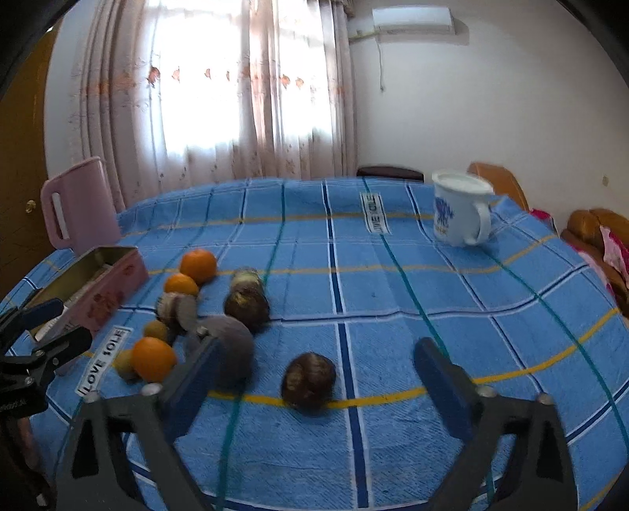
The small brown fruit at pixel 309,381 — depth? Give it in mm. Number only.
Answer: 125
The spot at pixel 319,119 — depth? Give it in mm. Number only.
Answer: 1803
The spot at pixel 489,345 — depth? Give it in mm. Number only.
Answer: 162
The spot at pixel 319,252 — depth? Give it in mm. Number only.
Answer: 311
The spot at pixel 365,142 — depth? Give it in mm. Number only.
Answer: 2264
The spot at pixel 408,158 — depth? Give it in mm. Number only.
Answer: 2132
